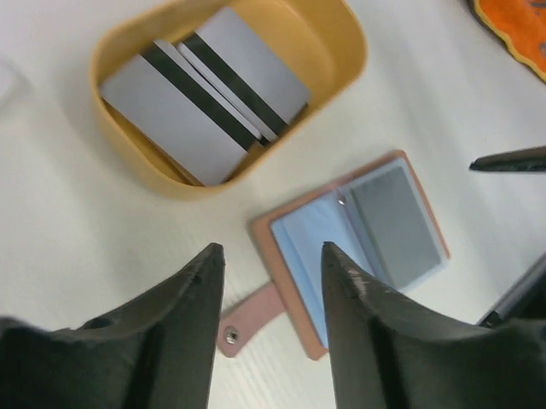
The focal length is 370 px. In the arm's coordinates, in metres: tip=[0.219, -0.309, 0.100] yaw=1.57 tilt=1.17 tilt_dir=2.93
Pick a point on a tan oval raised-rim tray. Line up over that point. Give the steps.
Tan oval raised-rim tray: at (336, 51)
Spot straight below the gripper: (208, 267)
Error right in the image ≈ 0.091 m
Error up in the image ≈ 0.171 m
Image right, in the arm's axes = (cos(yaw), sin(yaw)) = (cos(1.57), sin(1.57)) = (0.001, 1.000)
Image up, in the arm's axes = (-sin(yaw), cos(yaw)) = (-1.000, 0.001)
Move = error right · image right + error up · image up = 0.091 · (0.001, 1.000) + 0.171 · (-1.000, 0.001) = (-0.171, 0.091) m
Target = tip + move = (0.219, -0.309) + (-0.171, 0.091) = (0.048, -0.218) m
Length of the move = √((-0.171)² + 0.091²) = 0.194 m
Lined up before moving (within 0.02 m)? 0.194 ≥ 0.02, so no
